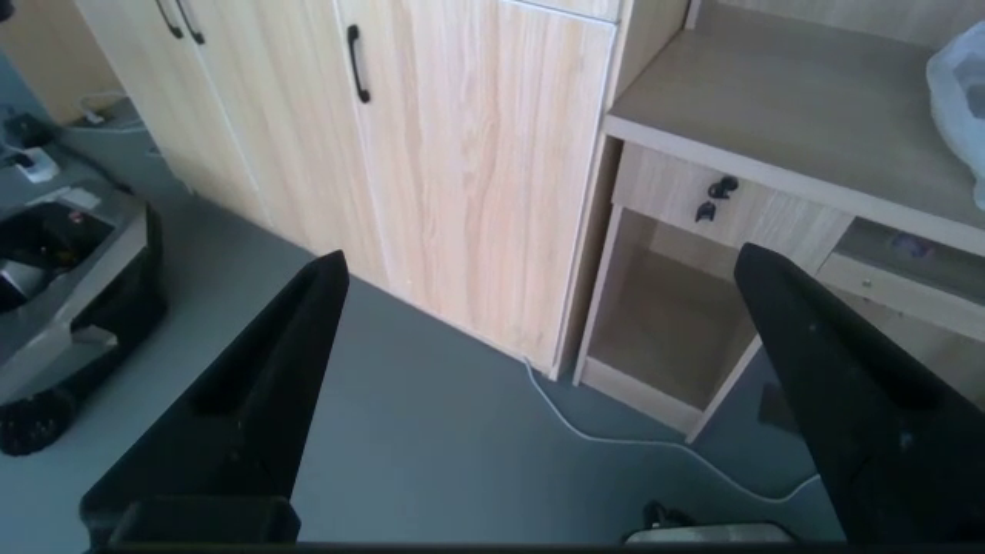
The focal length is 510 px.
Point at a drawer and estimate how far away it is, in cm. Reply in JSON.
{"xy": [767, 217], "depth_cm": 65.5}
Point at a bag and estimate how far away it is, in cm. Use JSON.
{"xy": [956, 66], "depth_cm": 66.4}
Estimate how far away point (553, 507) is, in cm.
100.0
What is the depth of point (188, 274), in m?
1.33
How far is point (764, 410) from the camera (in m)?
1.12
